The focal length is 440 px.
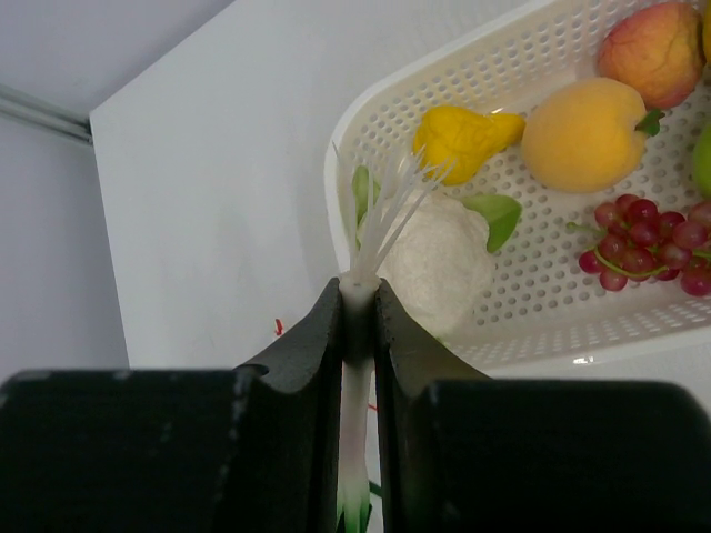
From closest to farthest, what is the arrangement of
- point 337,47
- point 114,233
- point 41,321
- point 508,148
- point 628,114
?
point 628,114 → point 508,148 → point 337,47 → point 41,321 → point 114,233

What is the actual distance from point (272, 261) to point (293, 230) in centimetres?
4.3

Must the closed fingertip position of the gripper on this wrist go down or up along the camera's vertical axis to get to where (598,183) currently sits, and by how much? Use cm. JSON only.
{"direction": "up", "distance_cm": 6.5}

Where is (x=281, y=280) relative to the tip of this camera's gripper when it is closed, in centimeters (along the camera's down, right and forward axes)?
(1.3, -8.2, 33.0)

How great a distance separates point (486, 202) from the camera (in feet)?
1.14

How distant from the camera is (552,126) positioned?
294 mm

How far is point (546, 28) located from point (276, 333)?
1.223 feet

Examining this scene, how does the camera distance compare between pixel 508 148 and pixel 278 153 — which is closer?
pixel 508 148

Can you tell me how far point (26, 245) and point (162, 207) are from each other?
18.9 centimetres

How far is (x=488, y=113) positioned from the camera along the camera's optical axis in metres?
0.37

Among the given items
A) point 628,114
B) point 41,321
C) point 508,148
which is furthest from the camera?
point 41,321

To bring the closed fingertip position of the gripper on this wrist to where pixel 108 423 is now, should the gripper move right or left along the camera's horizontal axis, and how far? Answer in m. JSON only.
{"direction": "left", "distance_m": 0.017}

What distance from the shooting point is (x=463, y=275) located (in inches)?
12.03

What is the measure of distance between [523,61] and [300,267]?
0.28 m

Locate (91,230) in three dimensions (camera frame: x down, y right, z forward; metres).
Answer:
(-0.034, -0.411, 0.665)

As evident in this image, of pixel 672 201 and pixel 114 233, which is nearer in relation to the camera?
pixel 672 201

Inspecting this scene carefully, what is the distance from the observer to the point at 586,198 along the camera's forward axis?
13.48 inches

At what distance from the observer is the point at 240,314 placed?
1.634ft

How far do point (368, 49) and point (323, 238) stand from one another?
0.682 ft

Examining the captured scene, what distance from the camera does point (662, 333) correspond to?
25.3 cm

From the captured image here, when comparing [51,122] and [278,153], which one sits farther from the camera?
[51,122]

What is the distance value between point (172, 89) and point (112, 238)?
0.746ft

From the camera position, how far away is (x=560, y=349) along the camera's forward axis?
0.941 feet

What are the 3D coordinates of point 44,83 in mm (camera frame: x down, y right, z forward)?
(-232, -432, 599)

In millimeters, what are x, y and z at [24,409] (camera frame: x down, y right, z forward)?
(12, -25, 32)

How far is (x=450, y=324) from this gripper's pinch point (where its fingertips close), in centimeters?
18.4

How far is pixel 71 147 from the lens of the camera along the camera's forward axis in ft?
2.27
